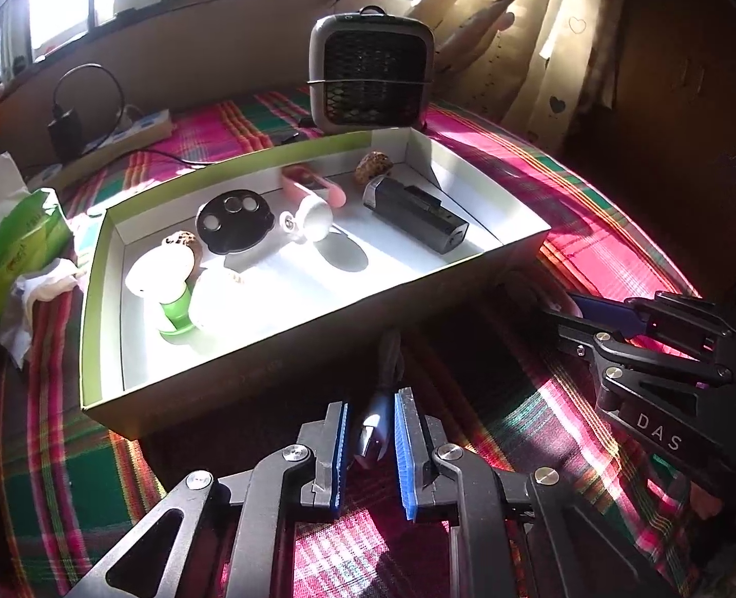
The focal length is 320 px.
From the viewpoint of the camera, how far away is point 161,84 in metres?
0.36

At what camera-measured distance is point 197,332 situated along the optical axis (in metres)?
0.14

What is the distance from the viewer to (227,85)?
425mm

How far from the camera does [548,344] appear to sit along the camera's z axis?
0.499 feet

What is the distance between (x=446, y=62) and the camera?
1.470ft

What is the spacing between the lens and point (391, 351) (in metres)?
0.13

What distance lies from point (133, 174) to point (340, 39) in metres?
0.24

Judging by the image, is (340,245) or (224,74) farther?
(224,74)

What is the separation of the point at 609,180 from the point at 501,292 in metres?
0.90

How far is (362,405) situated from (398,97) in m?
0.27

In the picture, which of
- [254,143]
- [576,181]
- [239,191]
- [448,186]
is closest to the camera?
[239,191]

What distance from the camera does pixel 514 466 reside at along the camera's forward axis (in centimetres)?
11.1

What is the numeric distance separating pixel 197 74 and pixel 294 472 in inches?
23.50

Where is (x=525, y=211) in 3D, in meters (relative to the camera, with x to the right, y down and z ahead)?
(0.094, -0.053, 0.168)

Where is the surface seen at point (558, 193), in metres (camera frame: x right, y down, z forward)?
(0.195, -0.111, 0.271)

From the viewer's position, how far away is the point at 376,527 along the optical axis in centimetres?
9.5

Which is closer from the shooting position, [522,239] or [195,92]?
[522,239]

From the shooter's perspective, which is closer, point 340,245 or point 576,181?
point 340,245

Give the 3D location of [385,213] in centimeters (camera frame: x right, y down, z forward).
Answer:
(1.1, -5.4, 19.3)

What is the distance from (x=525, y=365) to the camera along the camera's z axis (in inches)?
5.66

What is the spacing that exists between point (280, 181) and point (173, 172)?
0.13 meters

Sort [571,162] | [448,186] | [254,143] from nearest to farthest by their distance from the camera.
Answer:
1. [448,186]
2. [254,143]
3. [571,162]

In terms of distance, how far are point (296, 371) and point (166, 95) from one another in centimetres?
55.4
